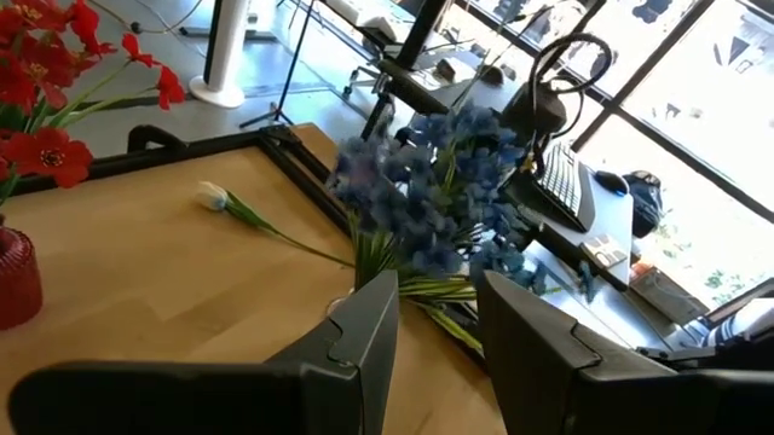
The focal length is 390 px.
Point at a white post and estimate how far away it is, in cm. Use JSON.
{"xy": [219, 91], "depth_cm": 236.8}
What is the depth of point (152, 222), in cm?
52.9
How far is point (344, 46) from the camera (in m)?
3.86
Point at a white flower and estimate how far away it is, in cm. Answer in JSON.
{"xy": [211, 193], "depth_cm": 57.8}
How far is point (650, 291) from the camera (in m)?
3.19
